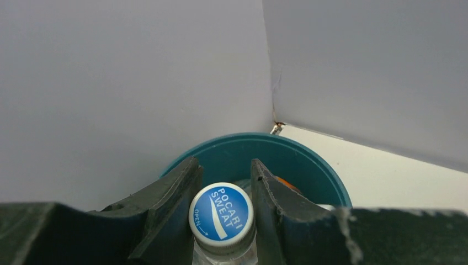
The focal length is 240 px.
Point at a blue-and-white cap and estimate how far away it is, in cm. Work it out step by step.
Pixel: (221, 207)
Edges: (189, 222), (253, 216)
Size in the image = √((253 - 189)² + (222 - 216)²) = 64 px
Real size ≈ 2.7 cm
Distance from the camera = focal length × real size / size in the image = 240 × 2.7 / 64 = 10.1 cm
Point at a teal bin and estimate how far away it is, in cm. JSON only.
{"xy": [224, 154], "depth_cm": 35.8}
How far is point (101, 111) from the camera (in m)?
0.30
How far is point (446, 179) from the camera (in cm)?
52.7
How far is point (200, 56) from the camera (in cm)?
42.3
